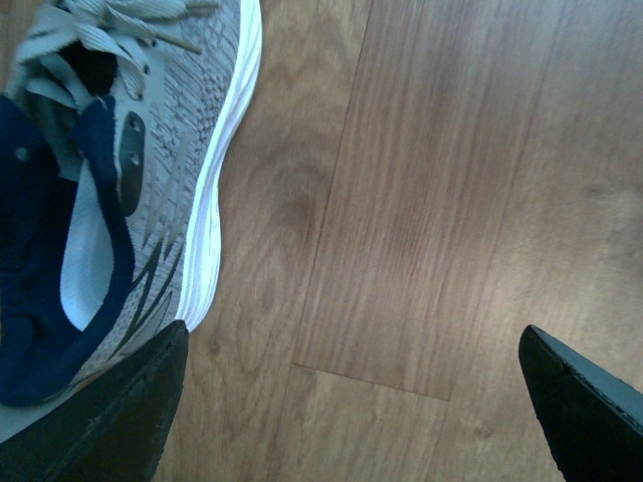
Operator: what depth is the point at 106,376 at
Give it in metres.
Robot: About 0.076 metres.
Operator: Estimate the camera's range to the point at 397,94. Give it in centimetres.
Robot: About 22.9 centimetres.
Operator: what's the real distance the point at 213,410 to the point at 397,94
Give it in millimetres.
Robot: About 229 millimetres.
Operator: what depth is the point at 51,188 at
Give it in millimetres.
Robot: About 161 millimetres.
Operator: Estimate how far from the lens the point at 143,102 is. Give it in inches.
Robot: About 6.0 inches.
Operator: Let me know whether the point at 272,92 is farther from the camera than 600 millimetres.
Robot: No.
